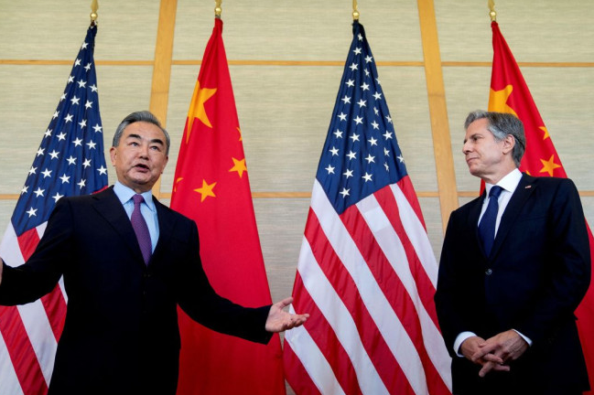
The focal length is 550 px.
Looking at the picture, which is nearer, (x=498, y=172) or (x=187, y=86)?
(x=498, y=172)

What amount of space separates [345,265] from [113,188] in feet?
3.61

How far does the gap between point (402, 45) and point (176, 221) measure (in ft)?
7.22

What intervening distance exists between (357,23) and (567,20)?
1624 millimetres

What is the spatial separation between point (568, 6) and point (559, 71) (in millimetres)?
537

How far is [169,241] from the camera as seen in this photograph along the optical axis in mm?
1874

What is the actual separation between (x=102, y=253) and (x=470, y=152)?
1.42 metres

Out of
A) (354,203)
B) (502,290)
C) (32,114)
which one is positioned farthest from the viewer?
(32,114)

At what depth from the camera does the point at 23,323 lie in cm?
231

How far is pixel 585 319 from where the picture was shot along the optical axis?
2450 mm

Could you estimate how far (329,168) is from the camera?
8.74ft

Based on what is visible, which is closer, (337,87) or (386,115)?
(386,115)

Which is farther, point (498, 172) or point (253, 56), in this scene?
point (253, 56)

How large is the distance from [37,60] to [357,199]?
2.20 meters

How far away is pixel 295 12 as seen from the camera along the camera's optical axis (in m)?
3.57

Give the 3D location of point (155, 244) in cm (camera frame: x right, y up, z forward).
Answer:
(-49, -16, 186)

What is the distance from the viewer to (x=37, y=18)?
347cm

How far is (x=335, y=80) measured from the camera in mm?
3394

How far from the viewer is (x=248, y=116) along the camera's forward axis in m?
3.28

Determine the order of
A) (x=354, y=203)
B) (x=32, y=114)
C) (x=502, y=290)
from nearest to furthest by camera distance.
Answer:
(x=502, y=290) < (x=354, y=203) < (x=32, y=114)

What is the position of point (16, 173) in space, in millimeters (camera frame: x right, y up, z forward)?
(-1595, 138, 3070)

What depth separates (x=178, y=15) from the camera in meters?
3.51

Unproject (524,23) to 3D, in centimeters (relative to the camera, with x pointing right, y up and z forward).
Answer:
(150, 115, 362)
